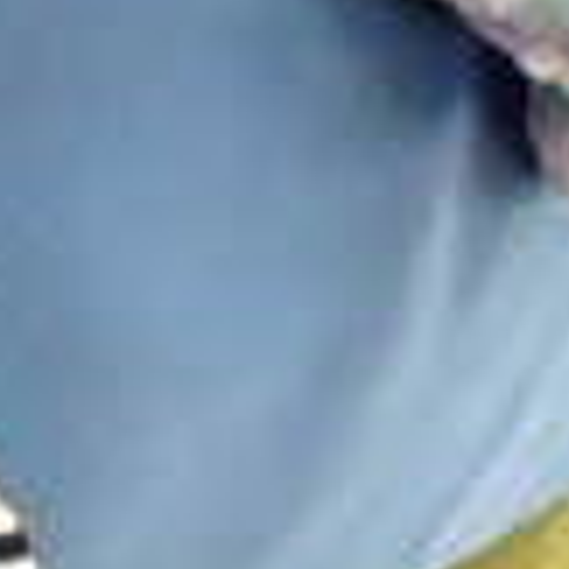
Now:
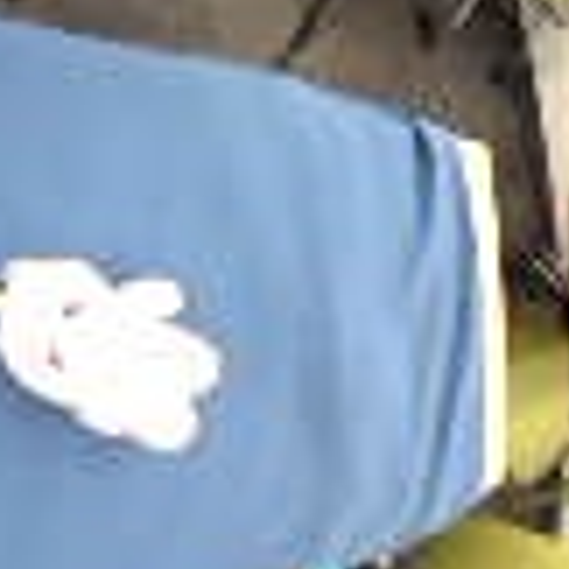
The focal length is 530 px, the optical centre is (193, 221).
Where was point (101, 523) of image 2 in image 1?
[455, 389]
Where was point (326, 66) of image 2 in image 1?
out of view
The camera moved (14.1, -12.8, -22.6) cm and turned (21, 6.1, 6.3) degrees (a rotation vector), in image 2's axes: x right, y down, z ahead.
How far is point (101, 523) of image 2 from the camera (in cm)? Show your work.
Match in image 1: (455, 389)
Lens distortion: too large to triangulate
Estimated depth: about 35.5 cm
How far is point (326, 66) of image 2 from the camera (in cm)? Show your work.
Match in image 1: out of view, so can't triangulate
Estimated depth: about 152.9 cm
